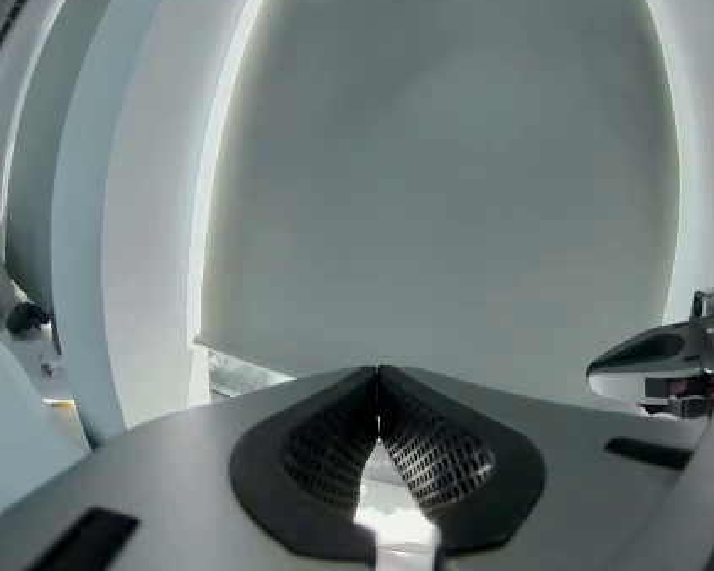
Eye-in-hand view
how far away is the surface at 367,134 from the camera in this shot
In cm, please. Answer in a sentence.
The estimated depth of the surface at 367,134 from the camera is 30.6cm.
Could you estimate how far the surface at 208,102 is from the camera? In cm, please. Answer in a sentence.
Along the camera's viewing axis, the surface at 208,102 is 32.8cm out.
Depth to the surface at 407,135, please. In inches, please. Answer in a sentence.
The depth of the surface at 407,135 is 11.6in.
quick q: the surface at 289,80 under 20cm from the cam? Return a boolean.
False
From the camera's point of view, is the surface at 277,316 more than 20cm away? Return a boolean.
True
